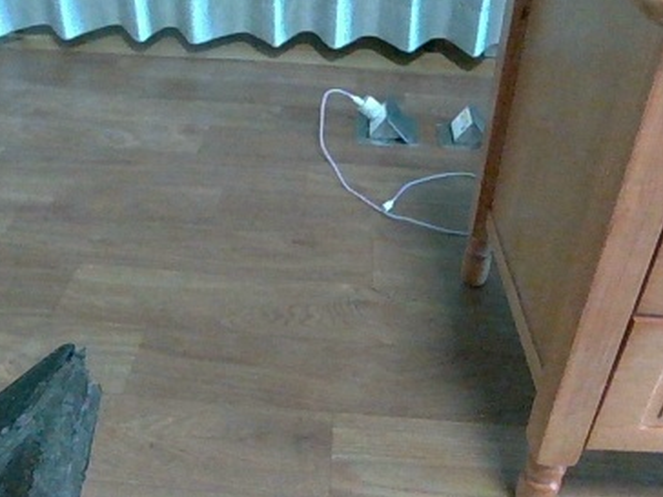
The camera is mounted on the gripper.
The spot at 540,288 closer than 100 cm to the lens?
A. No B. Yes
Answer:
B
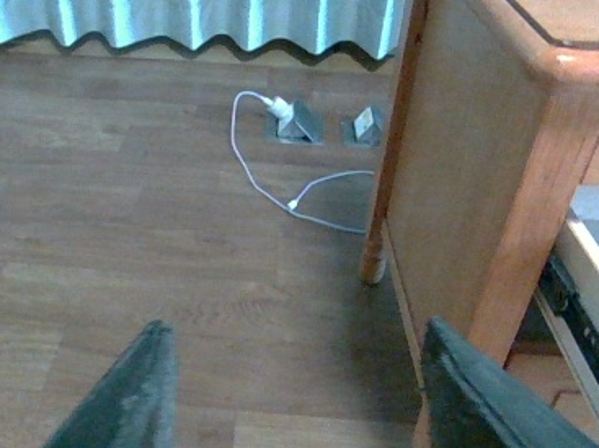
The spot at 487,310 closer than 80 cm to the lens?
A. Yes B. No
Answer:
A
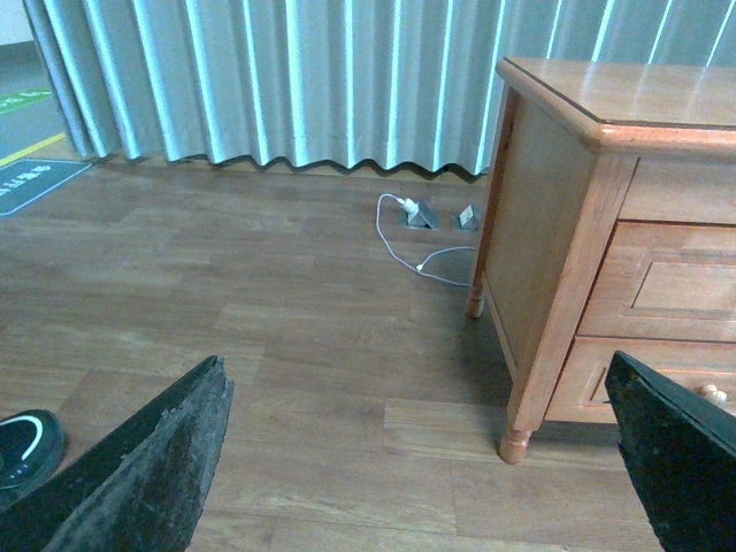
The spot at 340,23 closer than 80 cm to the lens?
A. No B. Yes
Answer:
A
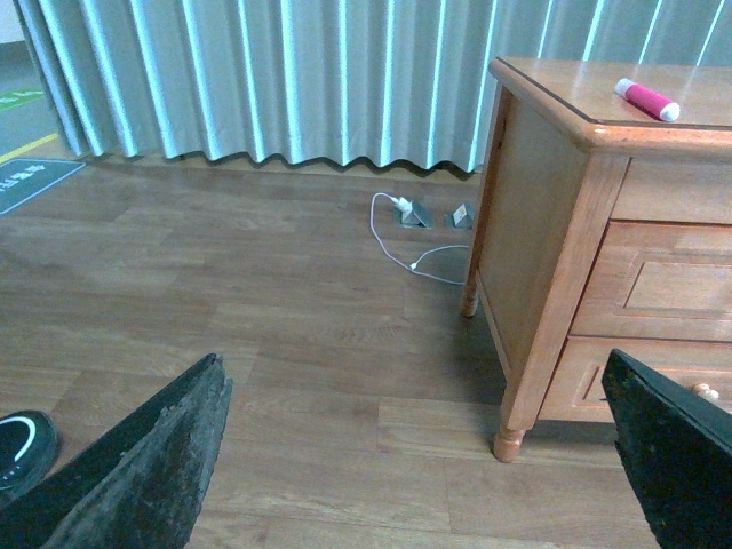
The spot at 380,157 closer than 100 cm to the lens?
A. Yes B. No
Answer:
B
